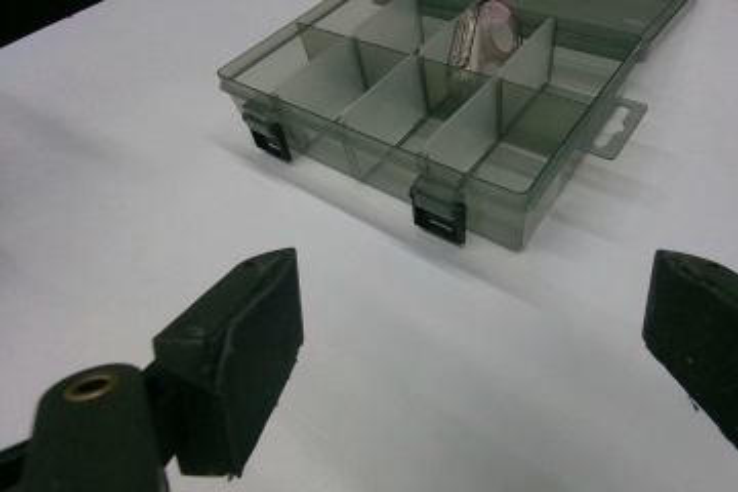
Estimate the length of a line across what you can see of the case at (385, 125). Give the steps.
Actual size ~ 20.2 cm
Edges: (247, 125), (636, 125)
Size in the image = 636 - 247 = 389 px
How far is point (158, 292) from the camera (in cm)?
21.3
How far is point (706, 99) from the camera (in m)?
0.26
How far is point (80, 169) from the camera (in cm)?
27.7
